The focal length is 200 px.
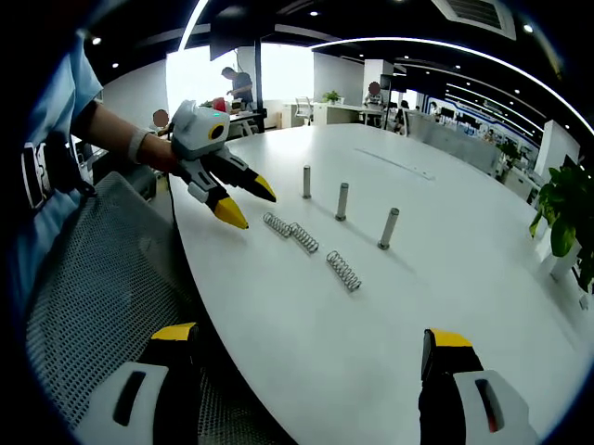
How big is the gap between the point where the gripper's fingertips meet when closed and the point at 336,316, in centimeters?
6.3

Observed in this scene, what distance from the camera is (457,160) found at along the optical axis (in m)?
0.69

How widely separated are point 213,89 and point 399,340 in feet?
15.66

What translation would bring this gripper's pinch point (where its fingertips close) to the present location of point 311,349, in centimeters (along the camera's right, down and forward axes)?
(0.2, 4.0, 2.8)

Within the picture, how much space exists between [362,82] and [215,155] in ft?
19.94

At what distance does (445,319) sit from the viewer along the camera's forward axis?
164 mm

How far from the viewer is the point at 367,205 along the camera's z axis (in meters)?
0.33

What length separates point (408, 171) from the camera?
1.575 ft

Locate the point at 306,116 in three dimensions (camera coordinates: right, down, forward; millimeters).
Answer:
(40, -2566, 3715)

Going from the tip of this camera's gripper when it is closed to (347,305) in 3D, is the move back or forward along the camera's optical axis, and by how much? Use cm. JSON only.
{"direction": "forward", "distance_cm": 6.3}

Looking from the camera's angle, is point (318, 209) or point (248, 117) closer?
point (318, 209)

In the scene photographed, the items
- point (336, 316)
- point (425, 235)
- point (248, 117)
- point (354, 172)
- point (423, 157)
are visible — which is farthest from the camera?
point (248, 117)

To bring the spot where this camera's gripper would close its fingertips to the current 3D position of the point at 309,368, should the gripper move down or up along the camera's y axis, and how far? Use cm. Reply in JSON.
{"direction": "down", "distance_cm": 5.2}

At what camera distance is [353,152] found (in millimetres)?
571

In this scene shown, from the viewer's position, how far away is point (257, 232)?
27.4 cm

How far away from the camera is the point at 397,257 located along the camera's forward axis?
238mm

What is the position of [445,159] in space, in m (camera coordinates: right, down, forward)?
(0.612, -0.327, 0.655)

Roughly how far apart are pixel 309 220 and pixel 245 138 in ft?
2.13

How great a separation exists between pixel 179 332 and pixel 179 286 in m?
0.17

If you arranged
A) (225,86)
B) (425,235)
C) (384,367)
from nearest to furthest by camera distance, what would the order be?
(384,367) → (425,235) → (225,86)

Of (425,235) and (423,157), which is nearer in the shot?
(425,235)

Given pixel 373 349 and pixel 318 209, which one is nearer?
pixel 373 349

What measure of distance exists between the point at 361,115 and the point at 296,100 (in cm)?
150.9

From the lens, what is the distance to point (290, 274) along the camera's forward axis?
219mm

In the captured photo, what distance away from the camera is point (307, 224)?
0.944 ft

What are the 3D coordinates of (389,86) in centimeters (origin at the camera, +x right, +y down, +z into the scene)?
(148.1, -260.3, 249.4)

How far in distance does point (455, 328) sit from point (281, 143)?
2.310 ft
